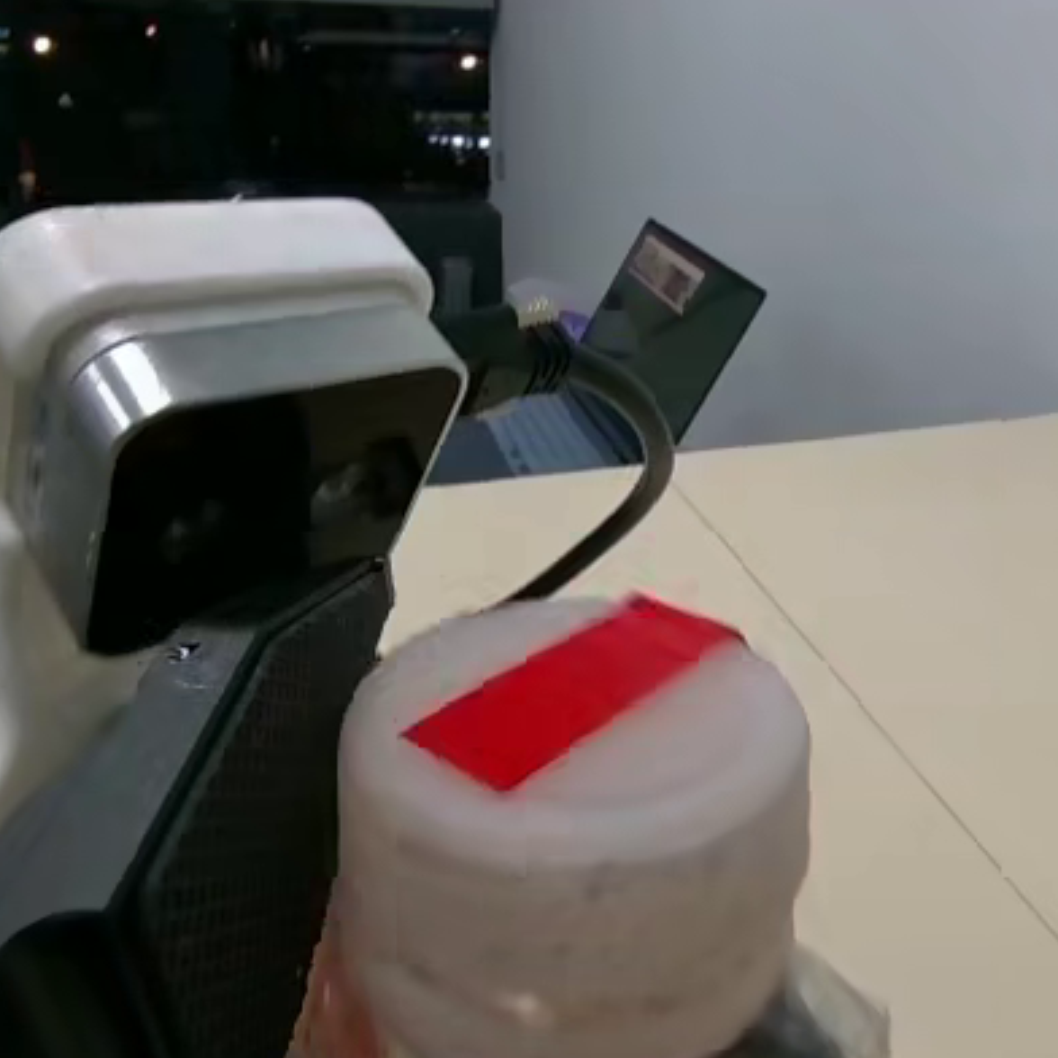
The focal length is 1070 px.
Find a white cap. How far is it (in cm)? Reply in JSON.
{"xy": [581, 932], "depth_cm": 7.4}
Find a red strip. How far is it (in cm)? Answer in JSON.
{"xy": [543, 705], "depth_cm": 8.6}
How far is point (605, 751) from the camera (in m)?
0.082
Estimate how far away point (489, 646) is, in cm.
9.4
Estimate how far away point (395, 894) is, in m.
0.078
